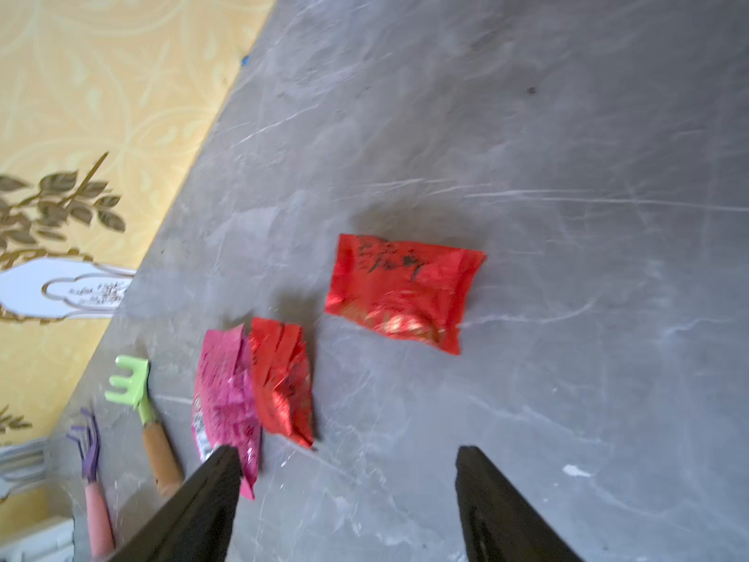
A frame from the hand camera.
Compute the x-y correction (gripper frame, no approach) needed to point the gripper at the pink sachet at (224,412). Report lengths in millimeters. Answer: Left by 99 millimeters, down by 124 millimeters
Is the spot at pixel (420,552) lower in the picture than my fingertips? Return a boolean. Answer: True
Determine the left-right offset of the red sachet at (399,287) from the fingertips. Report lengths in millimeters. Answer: Right by 33 millimeters
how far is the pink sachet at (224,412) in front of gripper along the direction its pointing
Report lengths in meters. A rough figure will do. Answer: 0.13 meters
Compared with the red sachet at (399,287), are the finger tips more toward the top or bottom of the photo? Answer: Bottom
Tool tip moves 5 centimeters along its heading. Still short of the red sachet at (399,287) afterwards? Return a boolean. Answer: True
